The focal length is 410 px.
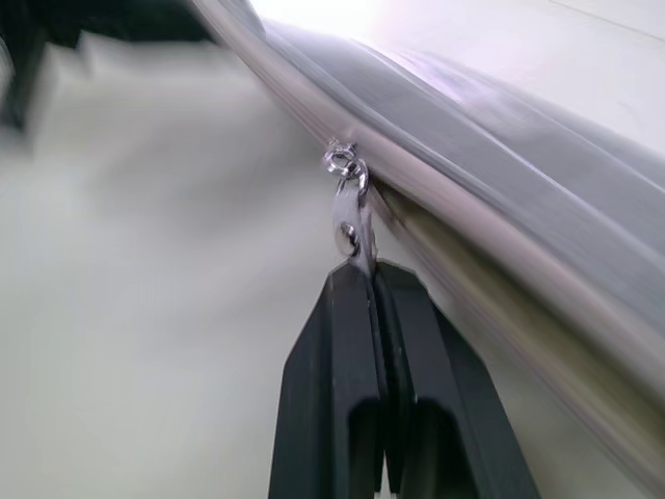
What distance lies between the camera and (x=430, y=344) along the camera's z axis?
0.065 meters

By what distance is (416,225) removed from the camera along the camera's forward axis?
85 mm

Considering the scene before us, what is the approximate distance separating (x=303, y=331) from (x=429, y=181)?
3.8 cm

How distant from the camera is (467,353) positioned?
0.065 meters

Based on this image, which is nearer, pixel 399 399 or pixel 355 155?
pixel 399 399

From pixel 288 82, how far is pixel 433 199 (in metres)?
0.048

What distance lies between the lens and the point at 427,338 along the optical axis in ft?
0.215

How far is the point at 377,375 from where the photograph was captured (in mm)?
63

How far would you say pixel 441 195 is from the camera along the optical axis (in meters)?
0.079

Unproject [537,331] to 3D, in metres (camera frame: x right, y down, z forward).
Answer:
(0.037, 0.014, 0.071)

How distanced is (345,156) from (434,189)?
0.82 inches

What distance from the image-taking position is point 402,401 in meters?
0.061

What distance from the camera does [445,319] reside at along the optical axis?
0.070 m

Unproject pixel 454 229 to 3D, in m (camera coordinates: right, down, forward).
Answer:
(0.025, -0.004, 0.079)

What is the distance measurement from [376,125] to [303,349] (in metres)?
0.059

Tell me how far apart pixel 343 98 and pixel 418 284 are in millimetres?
47

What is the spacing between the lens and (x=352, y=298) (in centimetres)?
7.2

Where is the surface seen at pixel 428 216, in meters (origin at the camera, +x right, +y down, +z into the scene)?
(0.021, -0.007, 0.083)

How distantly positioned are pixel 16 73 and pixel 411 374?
17.0cm
